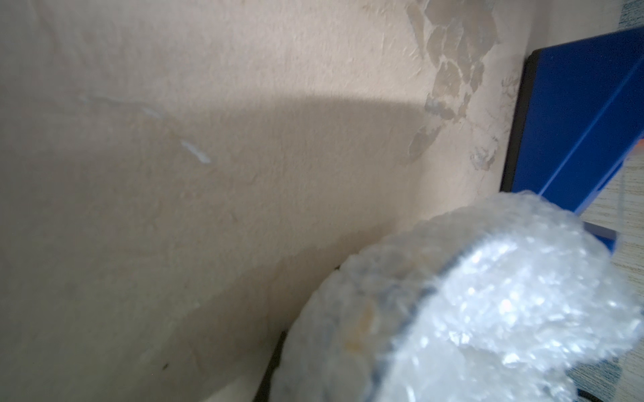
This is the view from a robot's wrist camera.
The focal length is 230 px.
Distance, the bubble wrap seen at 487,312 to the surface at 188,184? 10.5cm.
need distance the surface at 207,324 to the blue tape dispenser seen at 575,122 27.5cm.
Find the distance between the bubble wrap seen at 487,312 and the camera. 7.7cm.
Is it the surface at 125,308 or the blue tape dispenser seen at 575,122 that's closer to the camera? The surface at 125,308.
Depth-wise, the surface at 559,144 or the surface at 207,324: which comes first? The surface at 207,324.
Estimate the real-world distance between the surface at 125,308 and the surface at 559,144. 28.8cm.
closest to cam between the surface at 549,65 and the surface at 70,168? The surface at 70,168.
